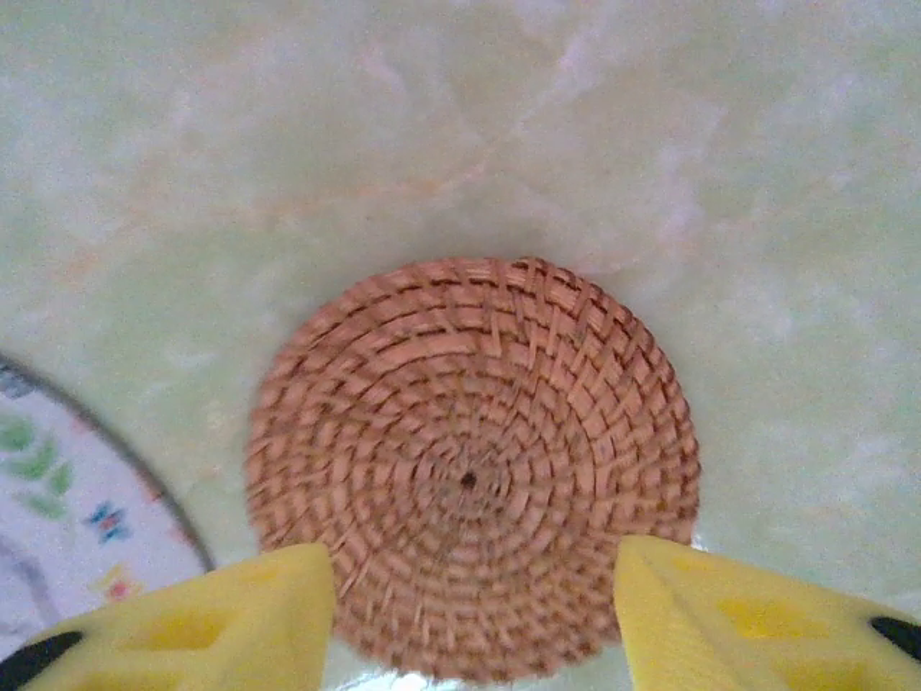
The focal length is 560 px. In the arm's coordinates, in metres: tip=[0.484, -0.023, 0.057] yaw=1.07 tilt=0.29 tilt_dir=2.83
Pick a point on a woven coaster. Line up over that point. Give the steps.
Woven coaster: at (472, 468)
Going straight down, the gripper lands at: (483, 476)
Error right in the picture ≈ -0.002 m
Error up in the picture ≈ 0.002 m
Picture right, in the arm's axes = (cos(yaw), sin(yaw)) = (cos(1.07), sin(1.07)) = (0.480, 0.877)
Picture up, in the arm's axes = (-sin(yaw), cos(yaw)) = (-0.877, 0.480)
Move = error right × picture right + error up × picture up = -0.002 × (0.480, 0.877) + 0.002 × (-0.877, 0.480) = (-0.003, -0.001) m
New position = tip + move = (0.484, -0.023) + (-0.003, -0.001) = (0.481, -0.024) m
Distance to move = √((-0.003)² + (-0.001)²) = 0.003 m
Lined up before the move (within 0.02 m)? 0.003 < 0.02, so yes
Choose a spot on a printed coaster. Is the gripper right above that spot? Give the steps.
Printed coaster: at (58, 490)
Going straight down, the gripper lands at: (483, 476)
Error right in the picture ≈ -0.106 m
Error up in the picture ≈ -0.002 m
Picture right, in the arm's axes = (cos(yaw), sin(yaw)) = (cos(1.07), sin(1.07)) = (0.480, 0.877)
Picture up, in the arm's axes = (-sin(yaw), cos(yaw)) = (-0.877, 0.480)
Move = error right × picture right + error up × picture up = -0.106 × (0.480, 0.877) + (-0.002) × (-0.877, 0.480) = (-0.049, -0.094) m
New position = tip + move = (0.484, -0.023) + (-0.049, -0.094) = (0.435, -0.117) m
Distance to move = √((-0.049)² + (-0.094)²) = 0.106 m
Lined up (within 0.02 m)? 0.106 ≥ 0.02, so no
